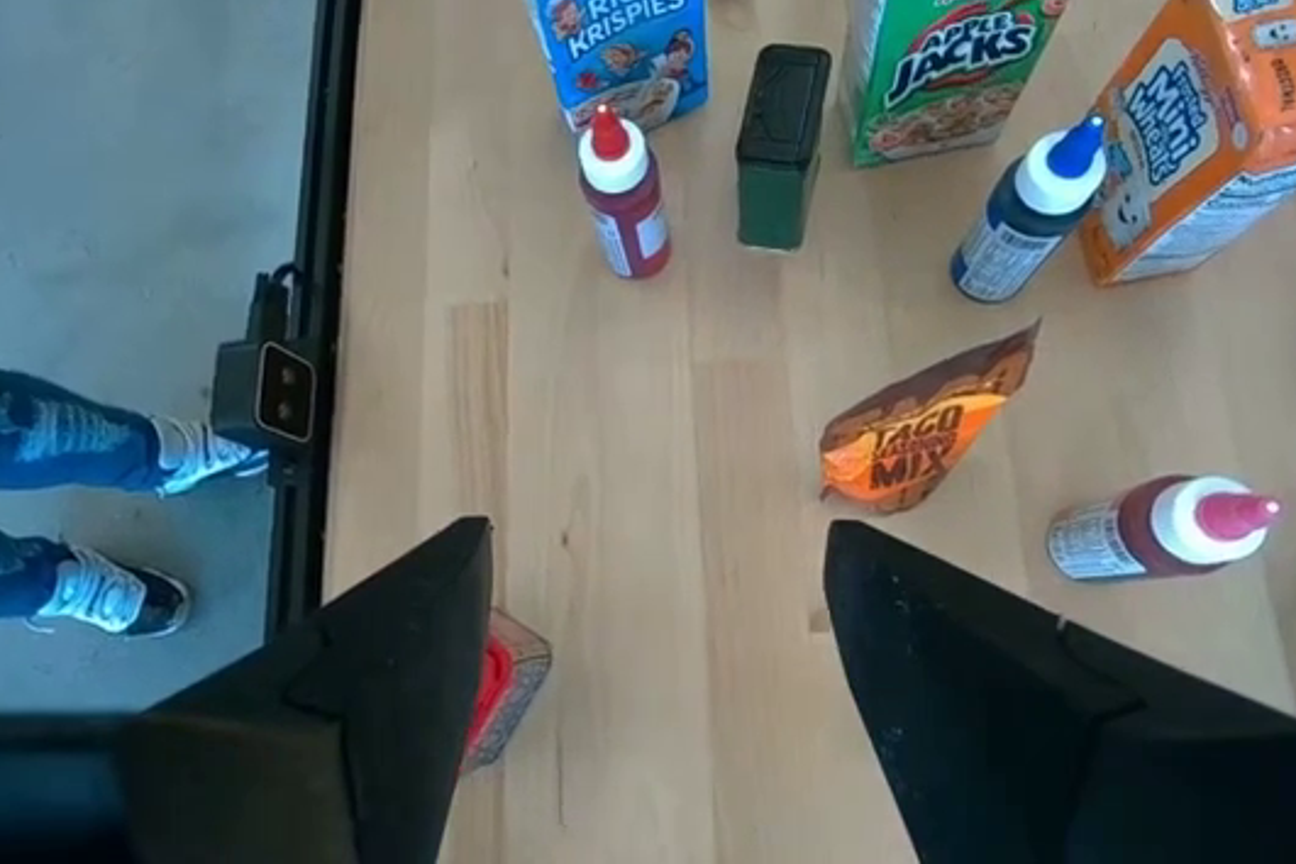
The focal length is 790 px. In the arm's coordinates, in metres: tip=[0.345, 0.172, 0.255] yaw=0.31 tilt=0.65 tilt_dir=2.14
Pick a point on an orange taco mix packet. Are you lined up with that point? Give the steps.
Orange taco mix packet: pixel (896, 440)
Where the gripper would land, going straight down: (729, 611)
Gap right in the image: about 0.068 m
Gap up in the image: about 0.060 m
Image right, in the arm's axes = (cos(yaw), sin(yaw)) = (cos(0.31), sin(0.31)) = (0.952, 0.305)
Image up, in the arm's axes = (-sin(yaw), cos(yaw)) = (-0.305, 0.952)
Move = gap right * image right + gap up * image up = 0.068 * (0.952, 0.305) + 0.060 * (-0.305, 0.952) = (0.046, 0.078) m
New position = tip + move = (0.345, 0.172) + (0.046, 0.078) = (0.391, 0.250) m
Distance to move = sqrt(0.046^2 + 0.078^2) = 0.091 m
Lined up (within 0.02 m)? 0.091 >= 0.02, so no
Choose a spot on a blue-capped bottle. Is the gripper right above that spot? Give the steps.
Blue-capped bottle: pixel (1043, 194)
Where the gripper would land, going straight down: (729, 611)
Gap right in the image: about 0.126 m
Gap up in the image: about 0.148 m
Image right, in the arm's axes = (cos(yaw), sin(yaw)) = (cos(0.31), sin(0.31)) = (0.952, 0.305)
Image up, in the arm's axes = (-sin(yaw), cos(yaw)) = (-0.305, 0.952)
Move = gap right * image right + gap up * image up = 0.126 * (0.952, 0.305) + 0.148 * (-0.305, 0.952) = (0.075, 0.179) m
New position = tip + move = (0.345, 0.172) + (0.075, 0.179) = (0.420, 0.351) m
Distance to move = sqrt(0.075^2 + 0.179^2) = 0.194 m
Lined up (within 0.02 m)? 0.194 >= 0.02, so no
